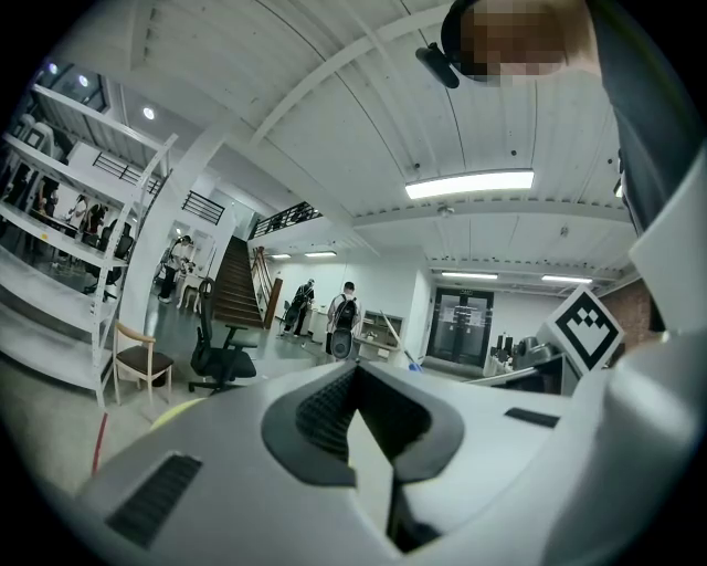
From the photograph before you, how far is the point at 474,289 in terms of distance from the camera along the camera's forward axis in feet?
14.253

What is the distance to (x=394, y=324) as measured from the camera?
3.087 m

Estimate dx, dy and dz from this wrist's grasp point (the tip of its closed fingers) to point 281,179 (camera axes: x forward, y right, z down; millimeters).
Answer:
(1700, -920, -1342)

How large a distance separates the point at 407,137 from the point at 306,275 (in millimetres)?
4305

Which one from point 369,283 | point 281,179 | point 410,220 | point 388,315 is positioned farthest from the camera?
point 369,283

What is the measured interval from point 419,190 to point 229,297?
4.022 meters

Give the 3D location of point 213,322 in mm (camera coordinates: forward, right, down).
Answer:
(2429, -2507, 727)

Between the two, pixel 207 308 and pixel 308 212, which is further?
pixel 308 212

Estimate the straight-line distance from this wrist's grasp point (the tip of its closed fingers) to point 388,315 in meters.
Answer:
3.226

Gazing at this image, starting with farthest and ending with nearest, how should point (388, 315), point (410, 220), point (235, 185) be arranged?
point (235, 185)
point (388, 315)
point (410, 220)

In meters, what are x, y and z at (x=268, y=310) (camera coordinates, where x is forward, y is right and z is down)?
(3.543, -1.936, 0.649)

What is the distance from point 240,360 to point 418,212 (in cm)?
270.1

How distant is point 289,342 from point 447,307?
461.1 cm

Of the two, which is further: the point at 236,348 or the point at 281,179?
the point at 281,179

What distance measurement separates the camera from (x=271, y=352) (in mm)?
2243

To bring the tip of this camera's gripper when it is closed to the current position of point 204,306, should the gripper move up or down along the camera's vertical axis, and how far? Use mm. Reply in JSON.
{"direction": "down", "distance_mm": 137}

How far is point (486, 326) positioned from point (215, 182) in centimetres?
1042.6

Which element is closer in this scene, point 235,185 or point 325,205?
point 325,205

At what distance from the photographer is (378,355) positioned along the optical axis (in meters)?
2.750

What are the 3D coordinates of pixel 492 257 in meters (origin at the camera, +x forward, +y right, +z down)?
(2.816, 2.830, -0.507)

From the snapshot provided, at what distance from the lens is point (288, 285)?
5231mm

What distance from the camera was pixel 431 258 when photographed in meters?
3.706

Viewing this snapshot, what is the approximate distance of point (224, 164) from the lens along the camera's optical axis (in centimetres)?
395.7

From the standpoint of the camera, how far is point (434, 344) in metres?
4.739

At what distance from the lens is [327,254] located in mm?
4115

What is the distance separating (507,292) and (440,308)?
214.9 cm

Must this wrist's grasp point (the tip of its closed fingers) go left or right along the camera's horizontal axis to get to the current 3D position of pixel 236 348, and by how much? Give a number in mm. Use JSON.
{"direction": "left", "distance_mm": 901}
